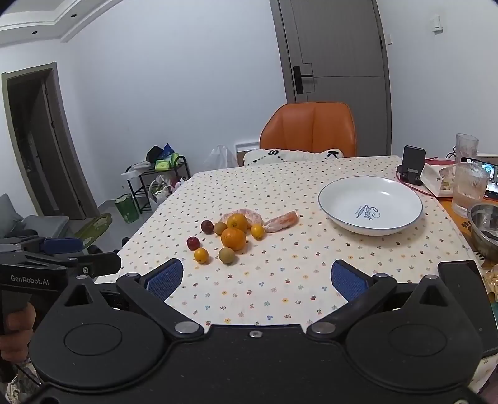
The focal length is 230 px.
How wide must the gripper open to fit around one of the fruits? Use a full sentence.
To fit around one of the fruits, the fingers should spread 0.044 m.

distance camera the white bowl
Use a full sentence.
The z-distance from the camera to the white bowl is 0.444 m.

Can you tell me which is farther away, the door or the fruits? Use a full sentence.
Between the door and the fruits, the object deeper in the scene is the door.

